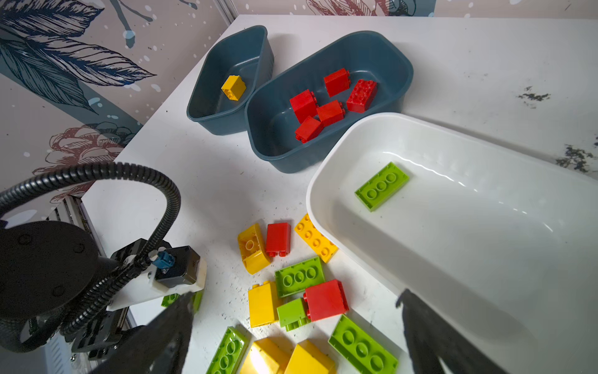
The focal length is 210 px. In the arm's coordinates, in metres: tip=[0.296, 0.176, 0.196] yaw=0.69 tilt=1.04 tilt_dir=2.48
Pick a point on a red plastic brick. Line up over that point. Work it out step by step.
Red plastic brick: at (325, 298)
Spot straight below the gripper: (350, 309)
Error right in the picture ~ -0.023 m
Error up in the picture ~ 0.010 m
Picture right, in the arm's axes = (cos(yaw), sin(yaw)) = (cos(0.69), sin(0.69)) = (0.771, 0.637)
Picture up, in the arm's axes = (-sin(yaw), cos(yaw)) = (-0.637, 0.771)
Move = error right * picture right + error up * picture up = -0.023 * (0.771, 0.637) + 0.010 * (-0.637, 0.771) = (-0.024, -0.007) m
Target = tip + move = (0.296, 0.176) + (-0.024, -0.007) = (0.272, 0.169) m
Distance to move = sqrt((-0.024)**2 + (-0.007)**2) = 0.025 m
Lined up to begin with (within 0.02 m)? 0.025 >= 0.02, so no
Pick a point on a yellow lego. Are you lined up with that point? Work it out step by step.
Yellow lego: at (320, 244)
Spot straight below the gripper: (350, 309)
Error right in the picture ~ -0.029 m
Error up in the picture ~ 0.070 m
Picture right, in the arm's axes = (cos(yaw), sin(yaw)) = (cos(0.69), sin(0.69)) = (0.771, 0.637)
Picture up, in the arm's axes = (-sin(yaw), cos(yaw)) = (-0.637, 0.771)
Move = error right * picture right + error up * picture up = -0.029 * (0.771, 0.637) + 0.070 * (-0.637, 0.771) = (-0.067, 0.035) m
Target = tip + move = (0.296, 0.176) + (-0.067, 0.035) = (0.229, 0.211) m
Distance to move = sqrt((-0.067)**2 + 0.035**2) = 0.076 m
Lined up (within 0.02 m)? 0.076 >= 0.02, so no
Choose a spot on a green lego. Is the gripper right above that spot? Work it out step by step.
Green lego: at (385, 183)
Spot straight below the gripper: (350, 309)
Error right in the picture ~ 0.064 m
Error up in the picture ~ 0.133 m
Picture right, in the arm's axes = (cos(yaw), sin(yaw)) = (cos(0.69), sin(0.69)) = (0.771, 0.637)
Picture up, in the arm's axes = (-sin(yaw), cos(yaw)) = (-0.637, 0.771)
Move = error right * picture right + error up * picture up = 0.064 * (0.771, 0.637) + 0.133 * (-0.637, 0.771) = (-0.035, 0.143) m
Target = tip + move = (0.296, 0.176) + (-0.035, 0.143) = (0.261, 0.319) m
Distance to move = sqrt((-0.035)**2 + 0.143**2) = 0.147 m
Lined up (within 0.02 m)? 0.147 >= 0.02, so no
